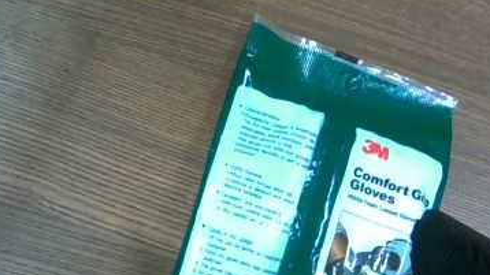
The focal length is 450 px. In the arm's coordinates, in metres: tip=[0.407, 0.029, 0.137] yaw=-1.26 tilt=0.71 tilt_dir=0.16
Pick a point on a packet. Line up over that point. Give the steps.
Packet: pixel (325, 178)
Where the gripper would land: (145, 209)
Gap right in the image ≈ 0.096 m
Gap up in the image ≈ 0.017 m
Image right, in the arm's axes = (cos(yaw), sin(yaw)) = (cos(-1.26), sin(-1.26)) = (0.306, -0.952)
Image up, in the arm's axes = (-sin(yaw), cos(yaw)) = (0.952, 0.306)
Move = gap right × image right + gap up × image up = 0.096 × (0.306, -0.952) + 0.017 × (0.952, 0.306) = (0.046, -0.086) m
New position = tip + move = (0.407, 0.029) + (0.046, -0.086) = (0.453, -0.057) m
Distance to move = √(0.046² + (-0.086)²) = 0.098 m
Already lined up (within 0.02 m)? 0.098 ≥ 0.02, so no
